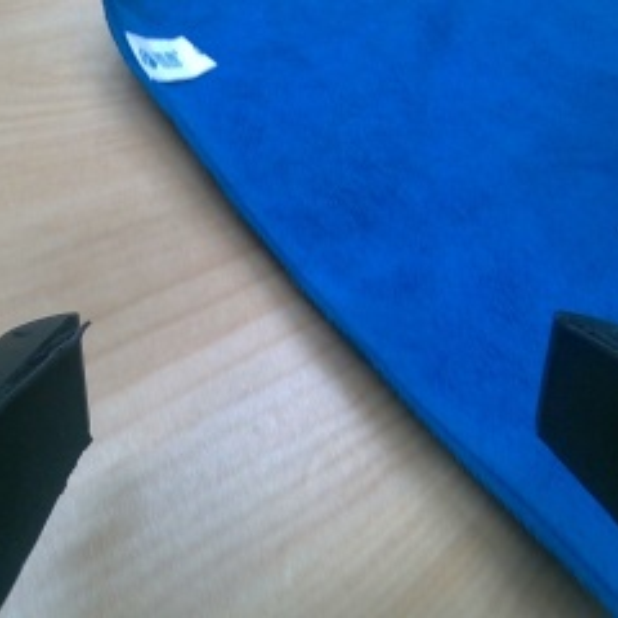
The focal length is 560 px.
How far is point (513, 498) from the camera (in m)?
0.14
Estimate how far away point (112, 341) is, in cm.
15.1
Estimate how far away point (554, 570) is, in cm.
13.5
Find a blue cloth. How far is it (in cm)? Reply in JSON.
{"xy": [493, 160], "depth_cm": 20.6}
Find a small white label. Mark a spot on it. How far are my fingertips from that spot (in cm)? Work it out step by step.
Where the fingertips would meet: at (300, 346), depth ≈ 11.4 cm
Small white label: at (171, 57), depth ≈ 20.9 cm
Ahead = object depth − fingertip depth = 20.9 − 11.4 = 9.5 cm
Right of the fingertips ≈ -4.0 cm
Down from the fingertips ≈ -10.2 cm
Total distance = √(ahead² + right² + down²) = √(9.5² + (-4.0)² + (-10.2)²) = 14.5 cm
